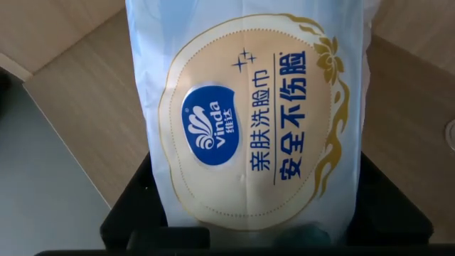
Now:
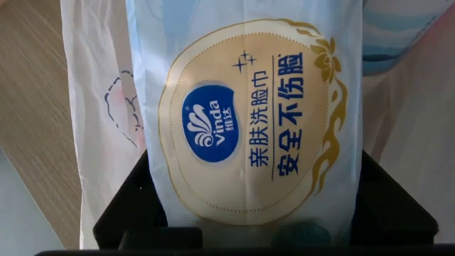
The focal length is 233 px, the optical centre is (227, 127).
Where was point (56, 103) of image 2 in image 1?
[105, 123]
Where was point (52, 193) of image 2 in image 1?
[102, 185]
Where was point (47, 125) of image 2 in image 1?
[98, 138]
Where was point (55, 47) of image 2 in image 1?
[104, 84]
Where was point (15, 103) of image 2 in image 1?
[72, 121]
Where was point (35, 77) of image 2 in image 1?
[88, 104]
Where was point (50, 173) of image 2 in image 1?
[101, 172]
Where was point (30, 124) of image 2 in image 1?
[85, 137]
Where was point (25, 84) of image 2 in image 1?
[81, 109]
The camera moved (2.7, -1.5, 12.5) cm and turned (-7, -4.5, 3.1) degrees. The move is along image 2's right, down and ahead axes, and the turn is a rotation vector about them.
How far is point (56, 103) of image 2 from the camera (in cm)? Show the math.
Same point in image 1: (105, 123)
Lens distortion: small
Corrected for the turn = (105, 123) rotated by (7, 4.5, -3.1) degrees = (126, 101)
Parallax in x = 126 - 56 = 70 px
Pixels from centre = 126 - 227 = -101 px
Depth = (focal length * move right - pixels from centre * move ahead) / parallax = (233 * 2.7 - (-101) * 12.5) / 70 = (629.1 - (-1262.5)) / 70 = 1891.6 / 70 = 27.0 cm
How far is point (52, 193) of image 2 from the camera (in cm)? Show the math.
Same point in image 1: (102, 185)
Lens distortion: small
Corrected for the turn = (102, 185) rotated by (7, 4.5, -3.1) degrees = (130, 160)
Parallax in x = 130 - 52 = 78 px
Pixels from centre = 130 - 227 = -97 px
Depth = (focal length * move right - pixels from centre * move ahead) / parallax = (233 * 2.7 - (-97) * 12.5) / 78 = (629.1 - (-1212.5)) / 78 = 1841.6 / 78 = 23.6 cm
